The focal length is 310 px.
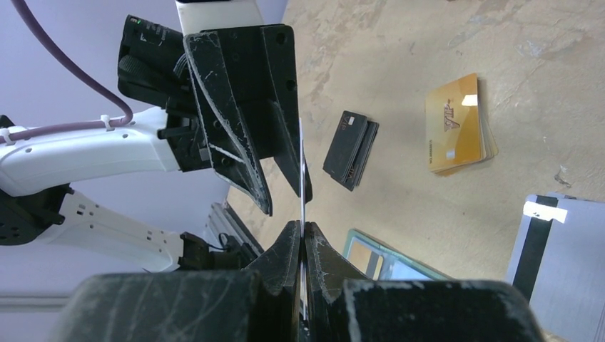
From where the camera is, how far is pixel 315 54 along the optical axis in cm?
57.5

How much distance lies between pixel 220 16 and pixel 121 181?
680 millimetres

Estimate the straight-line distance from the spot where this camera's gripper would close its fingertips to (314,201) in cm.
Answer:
32.8

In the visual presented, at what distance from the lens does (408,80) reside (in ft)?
1.202

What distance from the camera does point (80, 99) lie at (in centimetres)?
67.0

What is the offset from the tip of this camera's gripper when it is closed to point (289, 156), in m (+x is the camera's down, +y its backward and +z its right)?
(-0.039, -0.059, -0.011)

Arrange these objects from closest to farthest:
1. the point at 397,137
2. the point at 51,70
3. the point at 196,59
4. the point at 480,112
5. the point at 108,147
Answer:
the point at 196,59 < the point at 480,112 < the point at 108,147 < the point at 397,137 < the point at 51,70

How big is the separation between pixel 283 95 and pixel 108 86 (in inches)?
26.01

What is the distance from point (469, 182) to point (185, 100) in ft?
0.904

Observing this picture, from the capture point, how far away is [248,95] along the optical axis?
22.1 centimetres

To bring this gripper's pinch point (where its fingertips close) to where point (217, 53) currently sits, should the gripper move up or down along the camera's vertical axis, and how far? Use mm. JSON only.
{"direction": "up", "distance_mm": 105}

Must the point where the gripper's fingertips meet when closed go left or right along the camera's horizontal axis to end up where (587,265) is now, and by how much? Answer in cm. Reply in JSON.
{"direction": "right", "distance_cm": 17.4}

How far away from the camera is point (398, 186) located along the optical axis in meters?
0.345

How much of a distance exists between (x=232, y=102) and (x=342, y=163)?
246mm

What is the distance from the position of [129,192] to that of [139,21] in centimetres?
61.4

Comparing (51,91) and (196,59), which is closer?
(196,59)

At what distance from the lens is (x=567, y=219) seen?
0.202 m

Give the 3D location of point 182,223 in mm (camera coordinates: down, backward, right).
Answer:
(132, -850, -345)

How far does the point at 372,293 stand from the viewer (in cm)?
3.2

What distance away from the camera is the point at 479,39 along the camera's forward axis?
0.299 meters

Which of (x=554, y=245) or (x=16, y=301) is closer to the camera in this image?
(x=554, y=245)

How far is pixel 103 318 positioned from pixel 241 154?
16.7 centimetres

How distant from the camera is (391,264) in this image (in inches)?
12.51

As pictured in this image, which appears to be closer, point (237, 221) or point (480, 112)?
point (480, 112)

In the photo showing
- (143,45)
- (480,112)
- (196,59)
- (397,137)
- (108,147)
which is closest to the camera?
(196,59)

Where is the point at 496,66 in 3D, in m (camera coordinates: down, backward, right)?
(-0.099, -0.279, 0.171)

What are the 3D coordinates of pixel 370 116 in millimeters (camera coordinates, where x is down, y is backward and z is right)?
(-78, -410, 82)
